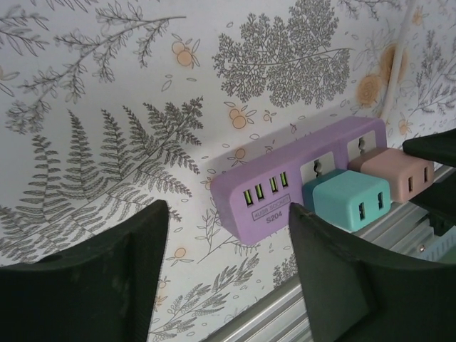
### Would a small move of the gripper to the camera's right take it farther from the teal plug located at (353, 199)?
A) yes
B) no
B

### If the teal plug and the purple power strip were swept rightward together in the camera's view, which of the teal plug or the purple power strip would be at the back, liable to be bumped from behind?
A) the purple power strip
B) the teal plug
A

